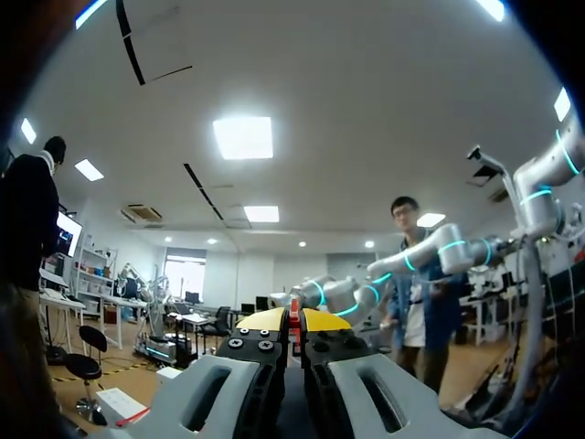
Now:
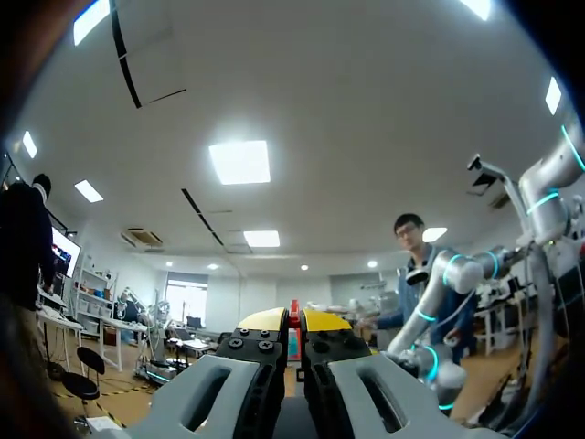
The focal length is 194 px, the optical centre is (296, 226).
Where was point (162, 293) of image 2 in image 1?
[161, 268]
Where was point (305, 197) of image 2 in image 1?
[307, 173]
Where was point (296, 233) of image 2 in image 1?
[296, 209]
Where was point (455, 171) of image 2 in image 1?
[457, 160]
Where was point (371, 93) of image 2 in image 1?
[378, 77]
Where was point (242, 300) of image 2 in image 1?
[240, 275]
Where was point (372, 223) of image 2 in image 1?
[371, 203]
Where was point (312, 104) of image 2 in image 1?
[318, 84]
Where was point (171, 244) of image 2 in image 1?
[171, 219]
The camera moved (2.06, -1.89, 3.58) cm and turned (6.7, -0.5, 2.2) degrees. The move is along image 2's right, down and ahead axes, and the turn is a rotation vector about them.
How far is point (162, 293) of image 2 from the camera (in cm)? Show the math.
In image 1: (161, 268)
Lens distortion: too large to triangulate
Depth: about 499.6 cm
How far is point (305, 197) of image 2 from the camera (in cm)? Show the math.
In image 1: (307, 173)
Lens distortion: small
Corrected for the turn = (307, 173) rotated by (-6.7, 0.5, -2.2) degrees = (307, 196)
Parallax in x = 307 - 305 = 2 px, too small to triangulate
Depth: about 248.9 cm
